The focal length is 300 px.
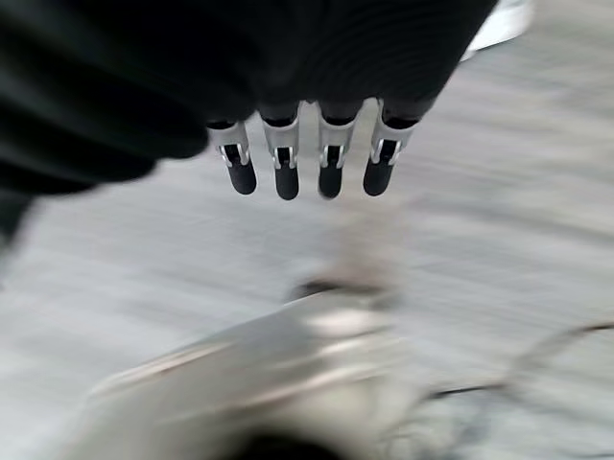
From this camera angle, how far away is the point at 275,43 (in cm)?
6.0

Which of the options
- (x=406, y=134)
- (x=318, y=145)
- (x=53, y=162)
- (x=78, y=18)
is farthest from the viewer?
(x=318, y=145)

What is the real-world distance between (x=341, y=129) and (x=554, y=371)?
1.260 ft

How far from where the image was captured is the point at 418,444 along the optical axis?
14.27 inches

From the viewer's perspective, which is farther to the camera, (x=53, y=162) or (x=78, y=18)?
(x=53, y=162)

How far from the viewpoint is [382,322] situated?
1.169 feet

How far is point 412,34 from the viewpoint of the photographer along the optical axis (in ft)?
0.20

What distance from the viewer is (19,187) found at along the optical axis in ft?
0.30

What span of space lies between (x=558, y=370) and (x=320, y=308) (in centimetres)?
26.9

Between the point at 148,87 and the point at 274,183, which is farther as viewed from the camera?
the point at 274,183

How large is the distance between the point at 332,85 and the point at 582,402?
0.46 meters

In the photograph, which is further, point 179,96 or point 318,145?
point 318,145

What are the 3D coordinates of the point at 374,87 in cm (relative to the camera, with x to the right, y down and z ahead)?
(2.0, -3.9, 7.6)

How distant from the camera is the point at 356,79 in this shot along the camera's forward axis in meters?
0.07

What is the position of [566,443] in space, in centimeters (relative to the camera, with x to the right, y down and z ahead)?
(31.3, 22.8, 34.0)

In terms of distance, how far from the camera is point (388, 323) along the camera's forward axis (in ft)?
1.17

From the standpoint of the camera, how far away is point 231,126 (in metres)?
0.16

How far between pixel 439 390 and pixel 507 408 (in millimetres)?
77

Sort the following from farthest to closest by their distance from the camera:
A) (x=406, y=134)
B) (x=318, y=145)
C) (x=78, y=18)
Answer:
(x=318, y=145), (x=406, y=134), (x=78, y=18)

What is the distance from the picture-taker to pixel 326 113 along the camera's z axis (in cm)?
11.7

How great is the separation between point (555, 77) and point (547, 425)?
37.7 cm

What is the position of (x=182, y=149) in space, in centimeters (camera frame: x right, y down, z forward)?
(-2.7, -2.3, 7.4)

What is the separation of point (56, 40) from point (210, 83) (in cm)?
2.6
